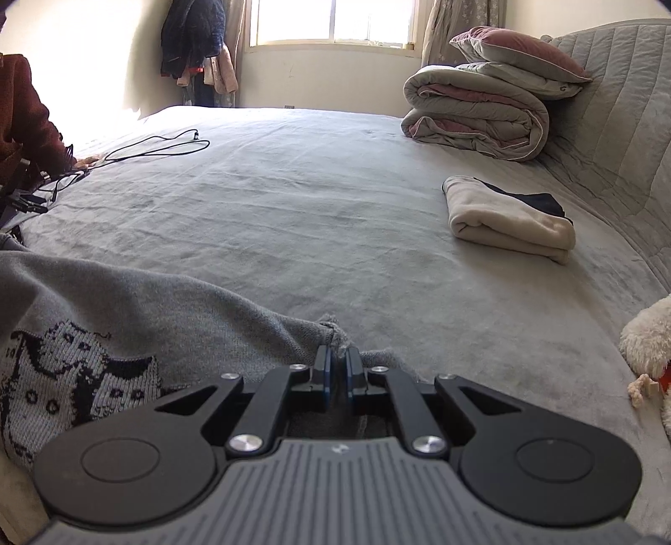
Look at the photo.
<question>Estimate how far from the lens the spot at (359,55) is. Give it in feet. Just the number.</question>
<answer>6.7</answer>
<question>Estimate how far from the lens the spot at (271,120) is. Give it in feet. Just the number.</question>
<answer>3.7</answer>
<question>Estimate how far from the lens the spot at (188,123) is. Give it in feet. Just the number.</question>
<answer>3.7</answer>
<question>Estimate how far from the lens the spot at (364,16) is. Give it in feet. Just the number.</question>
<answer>6.3</answer>
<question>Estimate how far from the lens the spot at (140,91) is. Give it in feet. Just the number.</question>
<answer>5.9</answer>
